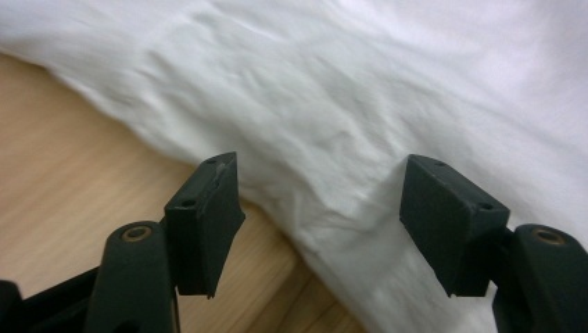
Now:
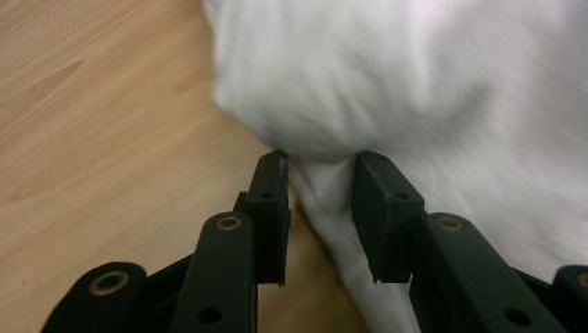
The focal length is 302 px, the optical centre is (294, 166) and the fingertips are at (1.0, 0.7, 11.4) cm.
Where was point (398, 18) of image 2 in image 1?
[55, 32]
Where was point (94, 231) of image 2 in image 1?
out of view
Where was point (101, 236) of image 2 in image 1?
out of view
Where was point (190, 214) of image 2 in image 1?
out of view
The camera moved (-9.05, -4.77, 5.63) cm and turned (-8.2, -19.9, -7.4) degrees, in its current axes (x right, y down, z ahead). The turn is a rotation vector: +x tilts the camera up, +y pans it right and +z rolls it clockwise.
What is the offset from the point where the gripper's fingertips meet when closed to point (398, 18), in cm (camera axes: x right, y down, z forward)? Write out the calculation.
Match in image 1: (55, 32)
Lens distortion: small
Without the rotation = (55, 32) rotated by (8.2, 19.9, 7.4) degrees = (201, -15)
Parallax in x = 201 - 398 = -197 px
Pixels from centre = 201 - 294 = -93 px
Depth = (focal length × move right - pixels from centre × move ahead) / parallax = (302 × (-9.05) - (-93) × 5.63) / (-197) = (-2733.1 - (-523.59)) / (-197) = -2209.51 / (-197) = 11.2 cm
Right of the camera = (x - centre x) × depth / focal length = (398 - 294) × 11.2 / 302 = 3.9 cm
Down from the camera = (y - centre y) × depth / focal length = (18 - 166) × 11.2 / 302 = -5.5 cm
From the fingertips = (right, down, depth) - fingertips = (3.9, -5.5, 11.2) - (1.0, 0.7, 11.4) = (2.9, -6.2, -0.2) cm
Between the fingers? no
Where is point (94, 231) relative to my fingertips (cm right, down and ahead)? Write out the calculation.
Match in image 1: out of view, so can't triangulate
Depth ≈ 12.6 cm
Right of the camera = (x - centre x) × depth / focal length = (94 - 294) × 12.6 / 302 = -8.3 cm
Down from the camera = (y - centre y) × depth / focal length = (231 - 166) × 12.6 / 302 = 2.7 cm
From the fingertips = (right, down, depth) - fingertips = (-8.3, 2.7, 12.6) - (1.0, 0.7, 11.4) = (-9.3, 2.0, 1.2) cm
Between the fingers? no
